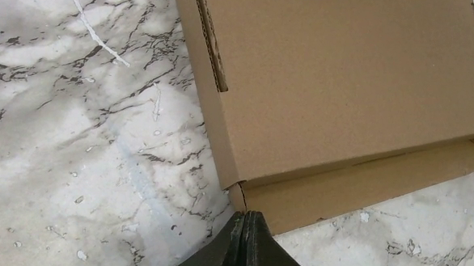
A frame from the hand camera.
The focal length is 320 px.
What's the forward offset of the thin white scrap at <94, 35> from the fingertips along the tool axis, in mm? Return JSON.

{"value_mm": 70}

How far laterally do the gripper fingers have to travel to be aligned with the thin white scrap at <94, 35>, in mm? Return JSON. Count right as positive.

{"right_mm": -73}

How far does the hand have to reach forward to get level with the box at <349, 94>, in mm? Return JSON.

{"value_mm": 52}

left or right of the gripper, the box? Return JSON.

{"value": "right"}

